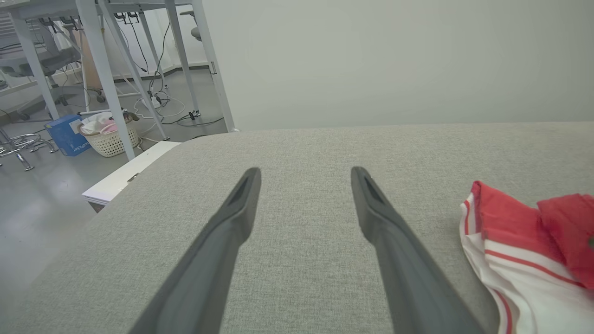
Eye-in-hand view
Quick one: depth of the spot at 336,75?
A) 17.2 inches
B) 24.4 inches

B

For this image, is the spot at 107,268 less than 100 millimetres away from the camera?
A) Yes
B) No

B

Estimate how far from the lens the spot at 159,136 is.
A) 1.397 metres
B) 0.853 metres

A

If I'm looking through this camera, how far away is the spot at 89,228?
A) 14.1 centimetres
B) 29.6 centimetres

B

